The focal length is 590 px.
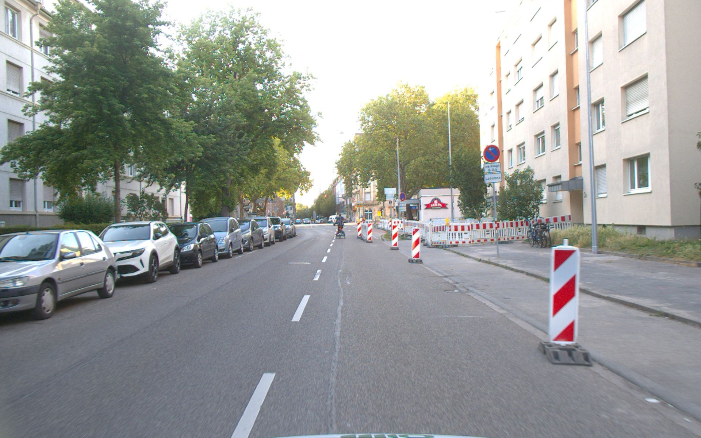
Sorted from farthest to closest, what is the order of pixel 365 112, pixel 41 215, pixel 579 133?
pixel 365 112 > pixel 41 215 > pixel 579 133

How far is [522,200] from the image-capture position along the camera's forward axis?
108 feet

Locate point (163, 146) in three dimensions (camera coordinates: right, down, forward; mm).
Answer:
(-7594, -2599, 23185)

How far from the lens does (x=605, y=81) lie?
25497 mm

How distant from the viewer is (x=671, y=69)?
20.0 m

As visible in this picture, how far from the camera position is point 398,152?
74235 mm

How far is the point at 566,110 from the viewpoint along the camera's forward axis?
30.9m

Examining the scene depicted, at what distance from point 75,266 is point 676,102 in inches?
747

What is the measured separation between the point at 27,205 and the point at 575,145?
30.1 m

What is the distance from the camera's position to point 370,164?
246ft

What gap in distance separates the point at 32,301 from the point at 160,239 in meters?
6.82

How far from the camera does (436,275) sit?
621 inches

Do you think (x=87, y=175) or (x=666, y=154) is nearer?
(x=666, y=154)

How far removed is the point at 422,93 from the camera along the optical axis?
3117 inches

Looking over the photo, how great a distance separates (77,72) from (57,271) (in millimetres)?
13791

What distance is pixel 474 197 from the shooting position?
1684 inches

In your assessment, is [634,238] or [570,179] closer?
[634,238]

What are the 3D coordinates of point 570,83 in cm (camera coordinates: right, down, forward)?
(1117, -655, 3072)

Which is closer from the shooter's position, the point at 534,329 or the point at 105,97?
the point at 534,329

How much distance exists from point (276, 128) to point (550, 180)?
21.2 m

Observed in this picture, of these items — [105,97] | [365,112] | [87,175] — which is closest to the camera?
[105,97]

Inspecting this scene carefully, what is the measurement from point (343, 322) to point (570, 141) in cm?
2532

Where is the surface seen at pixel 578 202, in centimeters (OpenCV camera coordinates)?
(1158, -67, 3065)
